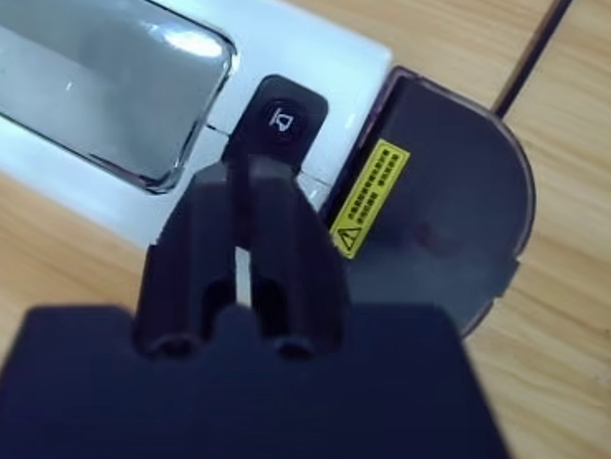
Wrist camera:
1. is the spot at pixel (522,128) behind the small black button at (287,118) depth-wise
Yes
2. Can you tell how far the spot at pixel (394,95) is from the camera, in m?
0.186 m
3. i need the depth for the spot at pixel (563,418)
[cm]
37.4 cm
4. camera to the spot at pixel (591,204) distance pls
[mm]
360 mm
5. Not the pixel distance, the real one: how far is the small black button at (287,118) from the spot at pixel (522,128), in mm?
269 mm
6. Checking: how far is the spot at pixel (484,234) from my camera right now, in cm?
19.0 cm
